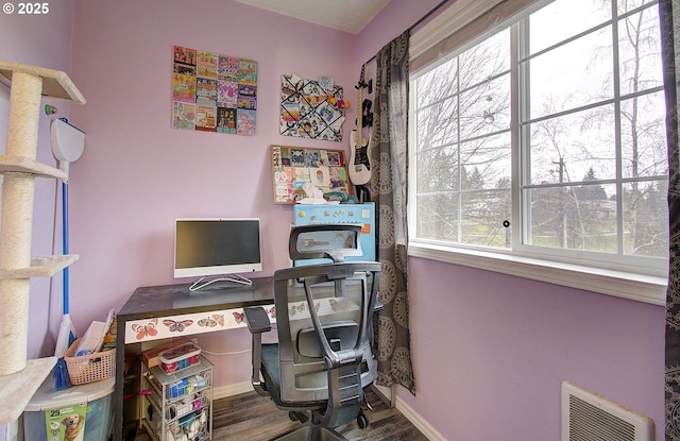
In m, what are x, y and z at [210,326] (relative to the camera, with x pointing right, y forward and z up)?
(-0.66, 1.55, -0.54)

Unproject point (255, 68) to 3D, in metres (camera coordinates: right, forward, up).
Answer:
(-0.61, 2.22, 1.10)

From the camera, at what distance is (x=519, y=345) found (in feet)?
4.11

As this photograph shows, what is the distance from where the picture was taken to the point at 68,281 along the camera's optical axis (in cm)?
168

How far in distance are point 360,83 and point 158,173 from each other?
1.58 m

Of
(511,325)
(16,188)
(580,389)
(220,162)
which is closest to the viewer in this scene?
(16,188)

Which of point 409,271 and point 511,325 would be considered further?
point 409,271

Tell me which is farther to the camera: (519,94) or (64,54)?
(64,54)

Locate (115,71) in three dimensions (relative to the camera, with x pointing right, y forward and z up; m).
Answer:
(-1.38, 1.87, 0.91)

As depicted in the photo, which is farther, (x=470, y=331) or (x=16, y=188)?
(x=470, y=331)

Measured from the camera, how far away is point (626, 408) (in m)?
0.93

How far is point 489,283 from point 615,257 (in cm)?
46

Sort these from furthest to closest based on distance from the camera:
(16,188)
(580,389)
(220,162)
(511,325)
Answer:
(220,162) → (511,325) → (580,389) → (16,188)

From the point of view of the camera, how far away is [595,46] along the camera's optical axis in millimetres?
1131

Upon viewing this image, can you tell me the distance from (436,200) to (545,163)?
2.12ft

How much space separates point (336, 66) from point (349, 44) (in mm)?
244

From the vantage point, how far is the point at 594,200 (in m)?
1.13

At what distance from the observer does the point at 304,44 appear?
2.39 metres

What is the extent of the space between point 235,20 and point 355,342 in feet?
7.46

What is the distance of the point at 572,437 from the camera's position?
41.3 inches

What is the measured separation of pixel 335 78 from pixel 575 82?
174 centimetres

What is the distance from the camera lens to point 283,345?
48.9 inches

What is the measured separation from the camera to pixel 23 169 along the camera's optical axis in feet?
2.79
